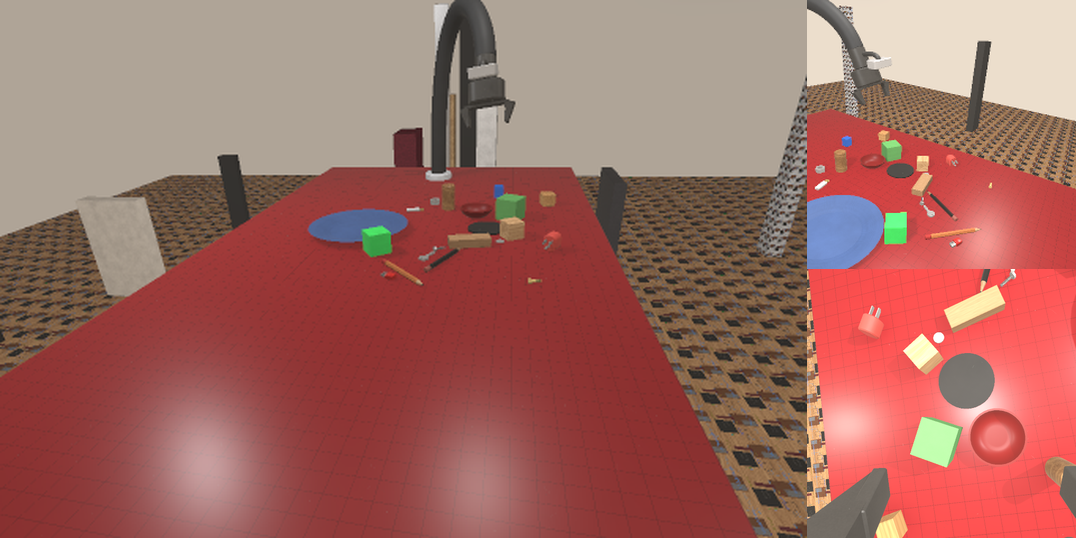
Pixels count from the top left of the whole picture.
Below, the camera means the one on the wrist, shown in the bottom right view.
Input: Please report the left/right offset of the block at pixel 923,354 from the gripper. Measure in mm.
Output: Seen from the wrist camera, the block at pixel 923,354 is offset from the fingertips by 56 millimetres left.
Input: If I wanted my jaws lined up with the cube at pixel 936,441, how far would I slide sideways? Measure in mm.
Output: Measured left/right from the fingertips, the cube at pixel 936,441 sits 35 millimetres left.
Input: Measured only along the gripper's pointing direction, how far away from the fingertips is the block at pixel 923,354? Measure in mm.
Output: The gripper's remaining advance to be level with the block at pixel 923,354 is 237 millimetres.
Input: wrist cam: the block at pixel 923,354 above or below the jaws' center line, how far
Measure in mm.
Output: In the eye-in-hand camera, the up/down gap between the gripper's aim and the block at pixel 923,354 is 42 millimetres up.
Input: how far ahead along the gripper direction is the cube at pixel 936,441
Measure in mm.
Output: Ignoring sideways offset, the cube at pixel 936,441 is ahead of the fingertips along the gripper's pointing direction by 170 millimetres.
